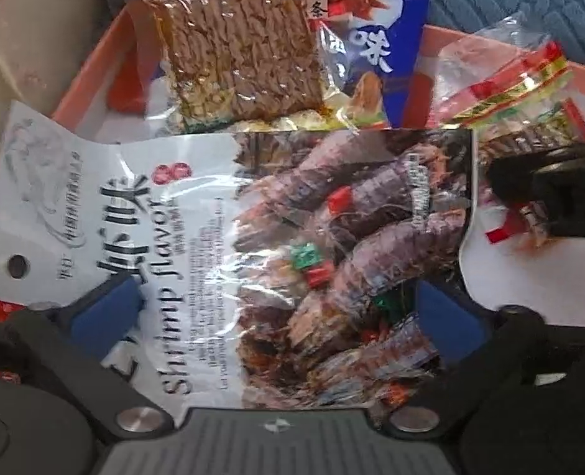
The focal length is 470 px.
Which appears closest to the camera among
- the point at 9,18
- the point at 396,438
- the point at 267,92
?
the point at 396,438

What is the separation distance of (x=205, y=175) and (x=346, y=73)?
73mm

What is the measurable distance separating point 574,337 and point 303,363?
0.085 metres

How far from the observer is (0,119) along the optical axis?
0.139m

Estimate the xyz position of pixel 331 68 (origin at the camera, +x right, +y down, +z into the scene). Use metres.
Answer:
(0.016, -0.067, 0.179)

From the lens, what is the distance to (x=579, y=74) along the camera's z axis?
0.213m

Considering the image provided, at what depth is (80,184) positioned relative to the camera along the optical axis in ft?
0.493

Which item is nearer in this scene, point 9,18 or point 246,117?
point 9,18

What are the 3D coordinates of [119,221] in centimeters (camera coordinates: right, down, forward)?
(-5.8, -0.5, 15.2)

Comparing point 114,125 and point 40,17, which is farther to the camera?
point 114,125

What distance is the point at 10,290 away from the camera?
0.420 ft

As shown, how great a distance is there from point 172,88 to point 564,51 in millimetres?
215

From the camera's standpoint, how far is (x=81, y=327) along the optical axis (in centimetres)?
10.1

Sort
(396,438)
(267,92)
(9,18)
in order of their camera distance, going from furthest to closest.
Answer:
1. (267,92)
2. (9,18)
3. (396,438)

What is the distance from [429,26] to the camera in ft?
0.689

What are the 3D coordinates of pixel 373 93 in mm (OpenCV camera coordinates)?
(34, -59, 186)

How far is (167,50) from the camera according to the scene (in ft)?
0.564

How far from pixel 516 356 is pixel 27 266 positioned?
137mm

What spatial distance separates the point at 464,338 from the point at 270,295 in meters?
0.065

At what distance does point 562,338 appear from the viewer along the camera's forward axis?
8.3 centimetres

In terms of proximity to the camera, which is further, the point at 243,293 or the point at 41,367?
the point at 243,293

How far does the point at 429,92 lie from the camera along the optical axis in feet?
0.702

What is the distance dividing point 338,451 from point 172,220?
0.112 metres
